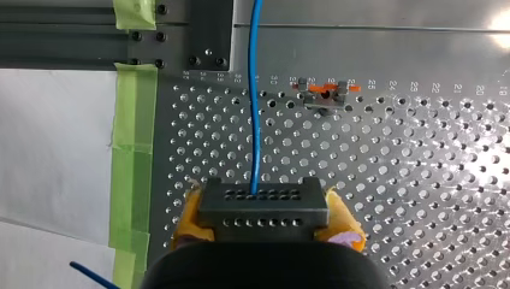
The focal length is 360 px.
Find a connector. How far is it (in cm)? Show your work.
Pixel: (262, 208)
Edge pixels: (198, 210), (327, 209)
Size in pixels = sqrt((327 - 198)^2 + (210 - 209)^2) = 129 px
Actual size ≈ 4.1 cm
Distance from the camera = focal length * actual size / size in pixels = 360 * 4.1 / 129 = 11.4 cm
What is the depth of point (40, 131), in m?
0.45
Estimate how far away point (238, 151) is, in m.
0.40
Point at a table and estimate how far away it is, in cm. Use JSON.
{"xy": [391, 181], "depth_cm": 37.0}
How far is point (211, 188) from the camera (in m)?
0.13
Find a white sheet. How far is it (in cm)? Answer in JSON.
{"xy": [54, 149], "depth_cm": 44.6}
